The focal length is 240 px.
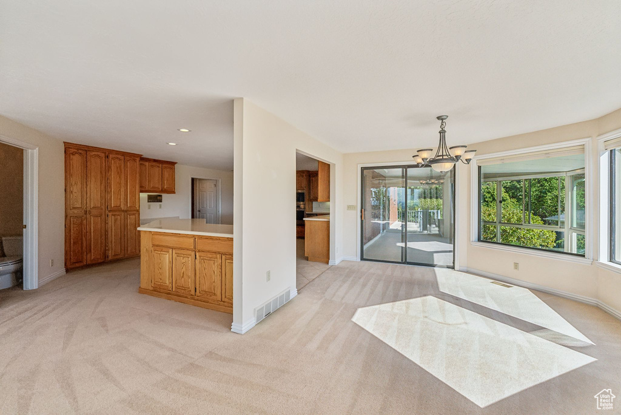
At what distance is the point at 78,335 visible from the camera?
2.37 m

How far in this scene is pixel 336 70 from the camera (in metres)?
1.95

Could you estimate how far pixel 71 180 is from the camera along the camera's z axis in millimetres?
4406

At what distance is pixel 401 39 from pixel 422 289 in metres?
3.31

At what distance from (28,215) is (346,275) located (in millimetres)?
4975

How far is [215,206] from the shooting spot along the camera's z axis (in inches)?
318

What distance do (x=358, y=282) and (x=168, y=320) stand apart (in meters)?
2.68

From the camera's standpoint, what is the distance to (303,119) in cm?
317

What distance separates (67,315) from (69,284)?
138 centimetres

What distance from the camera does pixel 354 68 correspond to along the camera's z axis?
75.5 inches

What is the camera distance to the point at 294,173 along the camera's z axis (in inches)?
136

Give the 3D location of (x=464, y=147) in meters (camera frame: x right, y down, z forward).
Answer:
(1.76, -0.69, 2.79)

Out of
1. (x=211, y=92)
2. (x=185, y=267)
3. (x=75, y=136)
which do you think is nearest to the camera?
(x=211, y=92)

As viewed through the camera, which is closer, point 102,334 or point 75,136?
point 102,334

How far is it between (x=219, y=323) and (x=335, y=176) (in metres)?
3.50

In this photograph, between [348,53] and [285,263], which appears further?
[285,263]

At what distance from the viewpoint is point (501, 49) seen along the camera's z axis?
169 centimetres

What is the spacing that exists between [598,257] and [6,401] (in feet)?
19.4

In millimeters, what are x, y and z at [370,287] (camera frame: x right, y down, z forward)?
(918, 1235, 3762)

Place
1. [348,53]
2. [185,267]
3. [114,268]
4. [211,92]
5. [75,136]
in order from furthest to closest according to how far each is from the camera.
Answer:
[114,268]
[75,136]
[185,267]
[211,92]
[348,53]

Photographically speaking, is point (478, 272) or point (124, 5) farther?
point (478, 272)

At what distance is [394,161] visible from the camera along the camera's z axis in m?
5.06

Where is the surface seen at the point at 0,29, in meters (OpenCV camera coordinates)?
(-1.84, -1.06, 1.46)
